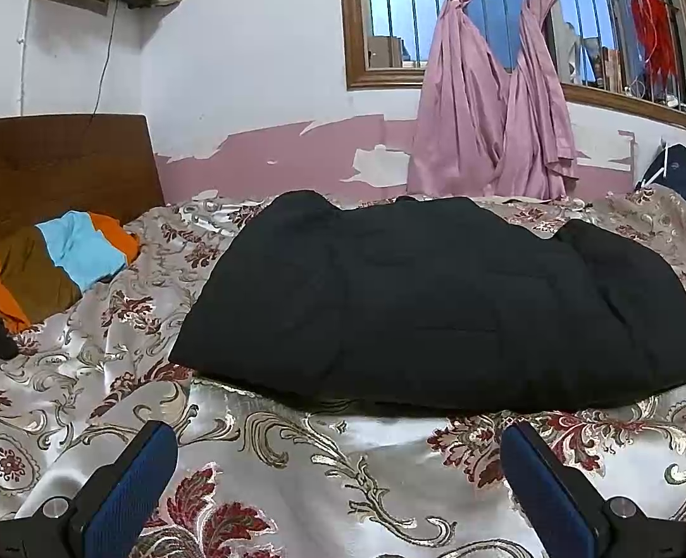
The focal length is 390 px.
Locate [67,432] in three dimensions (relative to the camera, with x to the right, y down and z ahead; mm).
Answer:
(-297, 158, 318)

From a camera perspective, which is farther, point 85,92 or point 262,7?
point 262,7

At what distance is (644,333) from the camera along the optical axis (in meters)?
0.29

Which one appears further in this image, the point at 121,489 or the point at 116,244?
the point at 116,244

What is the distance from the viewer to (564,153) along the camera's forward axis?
4.244ft

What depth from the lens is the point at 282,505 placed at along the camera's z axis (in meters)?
0.23

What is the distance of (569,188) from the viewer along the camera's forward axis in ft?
4.57

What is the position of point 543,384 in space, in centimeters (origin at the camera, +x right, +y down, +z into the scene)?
(16.6, 8.4, 28.4)

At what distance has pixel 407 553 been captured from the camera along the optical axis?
0.678 ft

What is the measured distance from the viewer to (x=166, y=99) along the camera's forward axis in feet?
4.84

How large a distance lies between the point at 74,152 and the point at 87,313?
73.9 cm

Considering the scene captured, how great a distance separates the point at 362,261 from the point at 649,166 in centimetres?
170.1

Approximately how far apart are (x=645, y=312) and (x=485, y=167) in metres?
1.20

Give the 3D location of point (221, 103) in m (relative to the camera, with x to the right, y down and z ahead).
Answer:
(-0.504, -0.746, 1.473)

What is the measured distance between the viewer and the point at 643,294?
323 mm

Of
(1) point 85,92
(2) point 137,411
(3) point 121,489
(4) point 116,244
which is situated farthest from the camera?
(1) point 85,92

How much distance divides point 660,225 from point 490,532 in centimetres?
135.5

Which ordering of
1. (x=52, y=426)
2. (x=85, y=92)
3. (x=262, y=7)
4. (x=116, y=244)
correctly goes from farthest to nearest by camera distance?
(x=262, y=7) > (x=85, y=92) > (x=116, y=244) > (x=52, y=426)

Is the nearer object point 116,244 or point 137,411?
point 137,411

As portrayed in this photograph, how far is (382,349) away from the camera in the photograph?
294 millimetres

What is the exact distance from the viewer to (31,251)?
0.74 meters

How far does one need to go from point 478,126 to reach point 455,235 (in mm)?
1159

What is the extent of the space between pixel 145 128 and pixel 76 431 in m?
1.50
